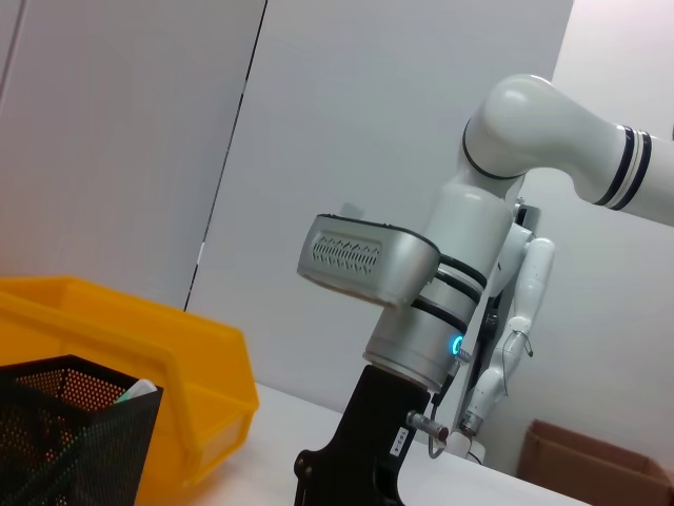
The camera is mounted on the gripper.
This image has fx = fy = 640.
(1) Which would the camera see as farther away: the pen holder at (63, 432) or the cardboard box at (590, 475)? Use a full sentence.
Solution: Of the pen holder at (63, 432) and the cardboard box at (590, 475), the camera is farther from the cardboard box.
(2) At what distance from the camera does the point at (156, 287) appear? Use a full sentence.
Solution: The point at (156, 287) sits 831 millimeters from the camera.
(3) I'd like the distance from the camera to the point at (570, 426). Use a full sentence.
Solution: The point at (570, 426) has a depth from the camera of 2545 millimeters.
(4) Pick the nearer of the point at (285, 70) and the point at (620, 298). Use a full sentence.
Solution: Between the point at (285, 70) and the point at (620, 298), the lens is nearest to the point at (285, 70).
